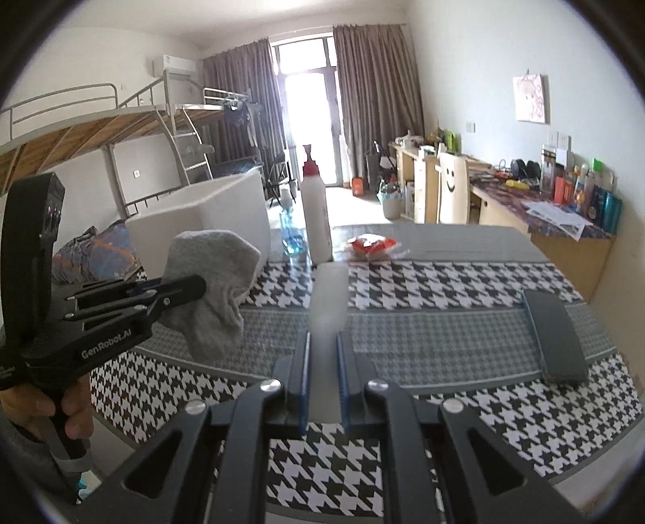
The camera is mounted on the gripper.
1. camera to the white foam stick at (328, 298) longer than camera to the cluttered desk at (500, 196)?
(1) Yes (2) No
(2) No
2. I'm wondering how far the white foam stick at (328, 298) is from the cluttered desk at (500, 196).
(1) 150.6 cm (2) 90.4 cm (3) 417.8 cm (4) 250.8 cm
(2) 90.4 cm
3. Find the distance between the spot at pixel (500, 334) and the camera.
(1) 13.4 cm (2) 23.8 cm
(2) 23.8 cm
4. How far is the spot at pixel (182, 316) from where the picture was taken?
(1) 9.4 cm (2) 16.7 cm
(2) 16.7 cm
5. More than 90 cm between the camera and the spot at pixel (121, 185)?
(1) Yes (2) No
(1) Yes
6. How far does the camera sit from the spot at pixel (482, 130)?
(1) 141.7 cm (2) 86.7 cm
(1) 141.7 cm
